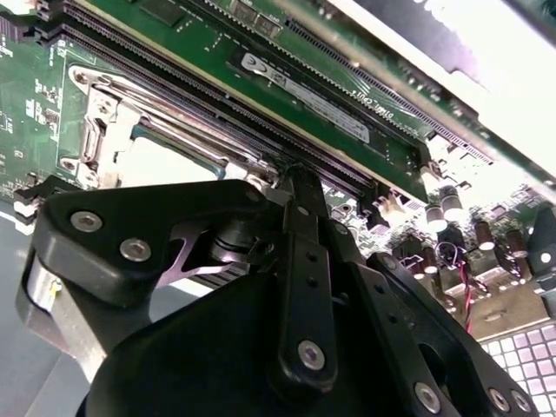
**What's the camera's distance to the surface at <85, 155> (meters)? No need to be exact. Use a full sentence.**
The range from the camera to the surface at <85, 155> is 0.16 m.

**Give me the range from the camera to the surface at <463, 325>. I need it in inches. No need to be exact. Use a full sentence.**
From the viewpoint of this photo, the surface at <463, 325> is 7 in away.

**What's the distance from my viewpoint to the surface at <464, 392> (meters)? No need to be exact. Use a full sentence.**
In this image, the depth of the surface at <464, 392> is roughly 0.08 m.

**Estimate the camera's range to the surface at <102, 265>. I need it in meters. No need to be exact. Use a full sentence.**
The camera sees the surface at <102, 265> at a depth of 0.07 m.

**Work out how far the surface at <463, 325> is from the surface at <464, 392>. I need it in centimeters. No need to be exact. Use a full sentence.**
The surface at <463, 325> and the surface at <464, 392> are 11 cm apart.

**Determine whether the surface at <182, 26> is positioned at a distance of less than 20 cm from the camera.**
Yes.

